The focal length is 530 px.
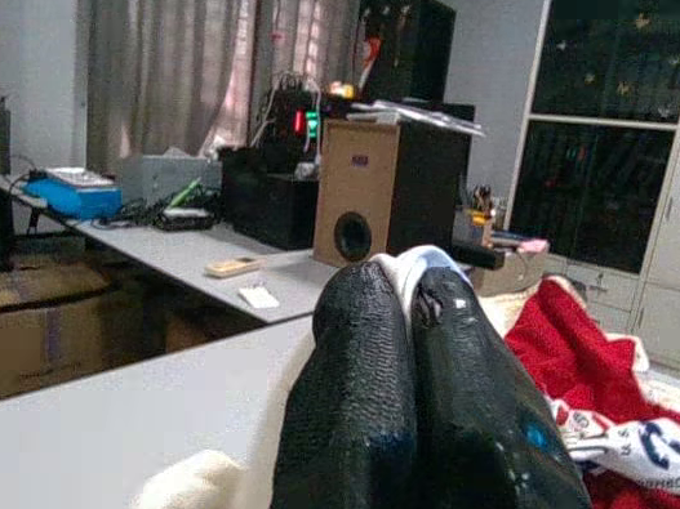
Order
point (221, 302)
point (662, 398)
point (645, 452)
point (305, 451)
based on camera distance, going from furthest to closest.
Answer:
point (221, 302) > point (662, 398) > point (645, 452) > point (305, 451)

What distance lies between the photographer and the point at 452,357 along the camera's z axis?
2.62 inches

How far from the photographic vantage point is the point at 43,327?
1201 mm

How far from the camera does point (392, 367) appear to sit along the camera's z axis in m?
0.065

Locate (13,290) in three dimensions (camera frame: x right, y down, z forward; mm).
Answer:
(-815, 91, 1299)

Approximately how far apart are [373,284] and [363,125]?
1053 mm

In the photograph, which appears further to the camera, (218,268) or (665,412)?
(218,268)

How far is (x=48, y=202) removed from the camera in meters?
1.366

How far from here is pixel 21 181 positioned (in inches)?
57.32

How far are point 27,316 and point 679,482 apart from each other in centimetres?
124.3

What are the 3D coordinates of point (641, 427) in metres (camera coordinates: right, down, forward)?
(0.247, 0.142, 0.416)

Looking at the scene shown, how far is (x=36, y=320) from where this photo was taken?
118.9 cm

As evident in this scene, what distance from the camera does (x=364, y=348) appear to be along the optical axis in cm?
6.8

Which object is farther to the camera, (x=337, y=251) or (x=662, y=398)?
(x=337, y=251)

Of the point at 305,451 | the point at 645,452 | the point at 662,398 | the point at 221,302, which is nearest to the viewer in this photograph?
the point at 305,451

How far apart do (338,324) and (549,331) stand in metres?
0.562

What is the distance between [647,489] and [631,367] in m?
0.167

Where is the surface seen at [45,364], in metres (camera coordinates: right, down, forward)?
(-0.691, 0.258, 1.224)

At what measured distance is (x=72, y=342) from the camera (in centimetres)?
125.6

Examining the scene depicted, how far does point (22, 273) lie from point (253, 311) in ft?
2.900

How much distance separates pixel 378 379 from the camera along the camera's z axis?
0.207 feet

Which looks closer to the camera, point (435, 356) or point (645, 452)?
point (435, 356)

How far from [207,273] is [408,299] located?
0.998 m
